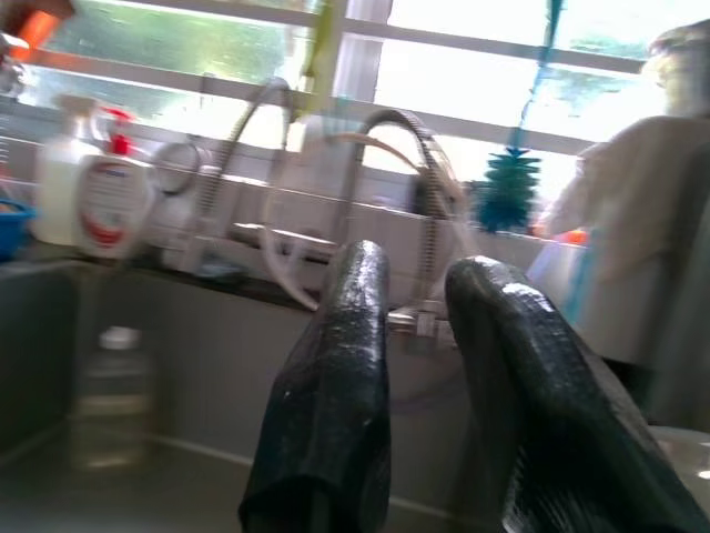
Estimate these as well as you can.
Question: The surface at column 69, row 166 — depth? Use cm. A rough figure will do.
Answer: roughly 57 centimetres

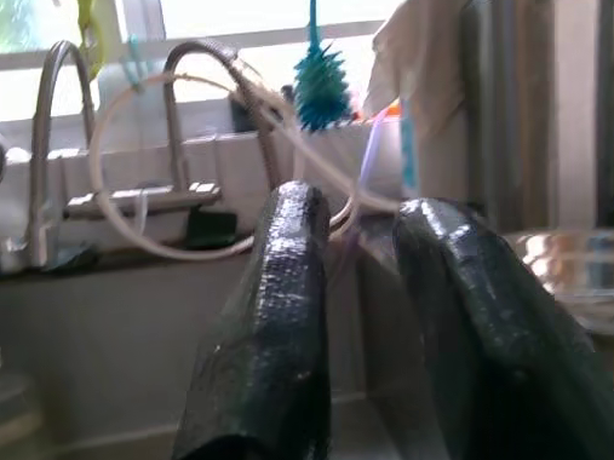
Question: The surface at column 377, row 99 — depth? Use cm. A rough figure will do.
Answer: roughly 61 centimetres

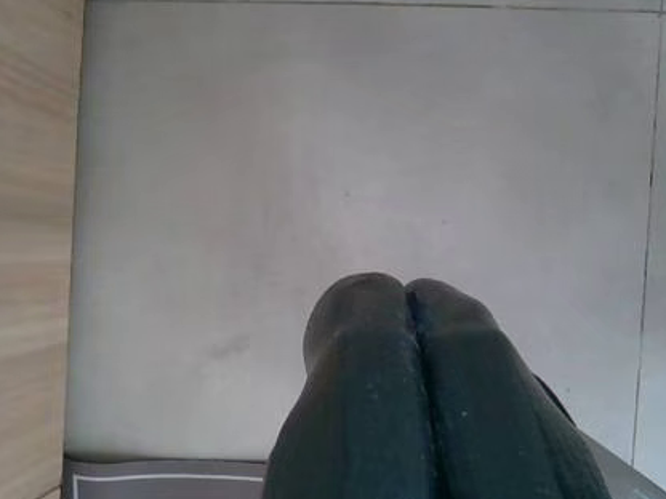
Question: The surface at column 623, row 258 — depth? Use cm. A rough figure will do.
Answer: roughly 61 centimetres

